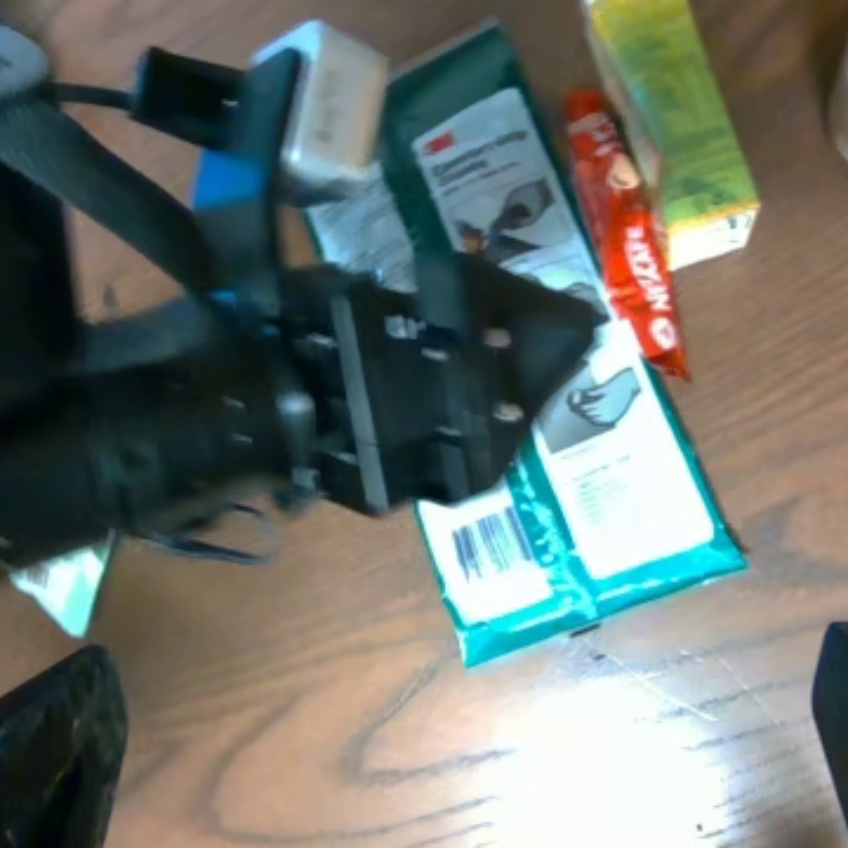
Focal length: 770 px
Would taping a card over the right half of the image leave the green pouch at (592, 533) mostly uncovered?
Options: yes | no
no
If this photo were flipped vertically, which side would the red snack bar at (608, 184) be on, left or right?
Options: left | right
right
